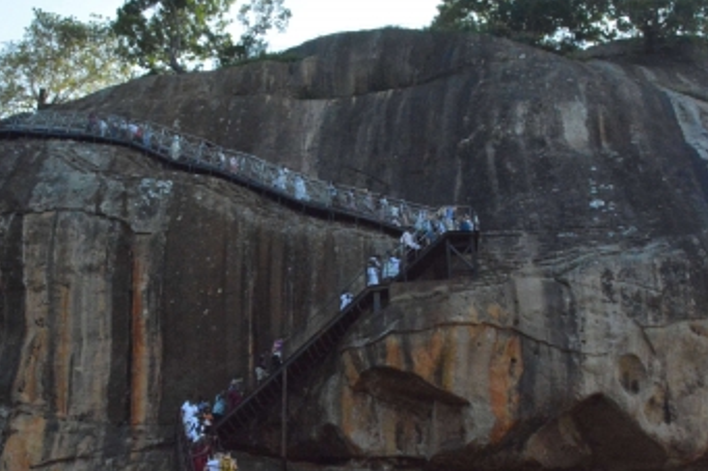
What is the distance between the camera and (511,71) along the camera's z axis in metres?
36.6

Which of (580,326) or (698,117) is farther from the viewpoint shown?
(698,117)

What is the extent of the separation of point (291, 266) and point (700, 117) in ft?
38.3

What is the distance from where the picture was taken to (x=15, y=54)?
51240 millimetres

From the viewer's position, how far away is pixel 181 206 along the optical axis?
31.6 metres

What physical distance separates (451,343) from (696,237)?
6.54m

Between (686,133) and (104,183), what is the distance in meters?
14.3

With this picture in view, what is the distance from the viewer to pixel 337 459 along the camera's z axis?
96.3 feet

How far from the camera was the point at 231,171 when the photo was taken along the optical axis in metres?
33.9

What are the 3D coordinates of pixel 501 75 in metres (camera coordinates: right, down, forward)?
(3.86, -4.19, 36.58)

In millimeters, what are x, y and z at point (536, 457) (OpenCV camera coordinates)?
(3877, 4715, 29622)

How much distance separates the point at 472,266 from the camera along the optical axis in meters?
30.6

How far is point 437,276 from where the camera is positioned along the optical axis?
31205 millimetres

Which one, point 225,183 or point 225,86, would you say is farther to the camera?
point 225,86

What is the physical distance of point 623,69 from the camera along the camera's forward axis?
38.4 meters

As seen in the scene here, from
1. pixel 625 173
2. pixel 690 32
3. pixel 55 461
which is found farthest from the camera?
pixel 690 32

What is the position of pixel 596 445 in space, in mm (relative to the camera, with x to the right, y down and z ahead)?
(5223, 4509, 30027)

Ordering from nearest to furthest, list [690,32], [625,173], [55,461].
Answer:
[55,461] < [625,173] < [690,32]

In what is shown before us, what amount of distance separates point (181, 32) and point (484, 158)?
18.8 metres

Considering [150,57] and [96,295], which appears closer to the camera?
[96,295]

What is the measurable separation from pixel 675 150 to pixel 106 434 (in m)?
15.3

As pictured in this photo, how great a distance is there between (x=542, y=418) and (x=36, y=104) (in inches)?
1110

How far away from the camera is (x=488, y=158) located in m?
34.3
